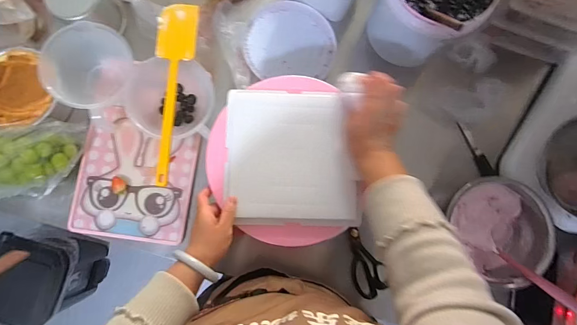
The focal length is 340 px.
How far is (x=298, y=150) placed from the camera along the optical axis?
0.570m

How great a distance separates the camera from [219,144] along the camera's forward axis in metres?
0.583

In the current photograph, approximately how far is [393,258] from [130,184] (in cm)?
50.7

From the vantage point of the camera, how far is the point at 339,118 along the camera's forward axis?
21.69 inches

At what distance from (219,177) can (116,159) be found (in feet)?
0.819

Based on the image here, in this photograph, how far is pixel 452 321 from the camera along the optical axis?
0.327m

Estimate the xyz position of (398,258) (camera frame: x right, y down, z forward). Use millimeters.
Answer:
(138, 121, 427)

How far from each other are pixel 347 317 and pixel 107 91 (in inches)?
24.91

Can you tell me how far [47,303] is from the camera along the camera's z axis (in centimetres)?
101.1

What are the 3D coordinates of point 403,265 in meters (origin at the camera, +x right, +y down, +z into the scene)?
(0.143, 0.128, 0.422)

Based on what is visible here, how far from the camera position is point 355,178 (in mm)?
556

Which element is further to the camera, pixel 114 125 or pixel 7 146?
pixel 114 125

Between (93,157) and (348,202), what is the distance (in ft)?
1.669

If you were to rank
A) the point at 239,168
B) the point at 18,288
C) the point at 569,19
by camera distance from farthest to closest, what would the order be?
the point at 18,288 > the point at 569,19 > the point at 239,168

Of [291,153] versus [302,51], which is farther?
[302,51]

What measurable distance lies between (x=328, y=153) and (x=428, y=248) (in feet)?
0.715

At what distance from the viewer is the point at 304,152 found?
0.569 meters

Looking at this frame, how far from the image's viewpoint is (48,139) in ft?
2.009

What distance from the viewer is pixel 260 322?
0.346 metres

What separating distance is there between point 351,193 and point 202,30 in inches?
18.16

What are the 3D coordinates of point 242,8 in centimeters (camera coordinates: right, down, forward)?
(-10.5, -34.7, 76.6)

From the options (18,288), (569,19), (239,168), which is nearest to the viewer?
(239,168)

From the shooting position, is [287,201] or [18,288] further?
[18,288]
